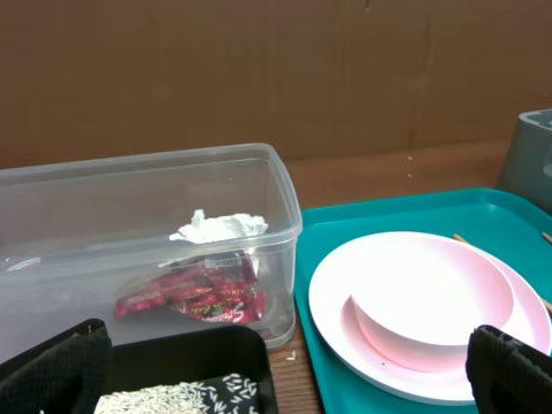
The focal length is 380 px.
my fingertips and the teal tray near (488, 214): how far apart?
17.1 in

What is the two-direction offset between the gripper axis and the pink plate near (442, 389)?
4.0 in right / 5.7 in down

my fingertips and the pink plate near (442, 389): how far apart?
8.0 in

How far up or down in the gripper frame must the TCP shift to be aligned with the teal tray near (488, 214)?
5.3 in down

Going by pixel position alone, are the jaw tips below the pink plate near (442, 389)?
no

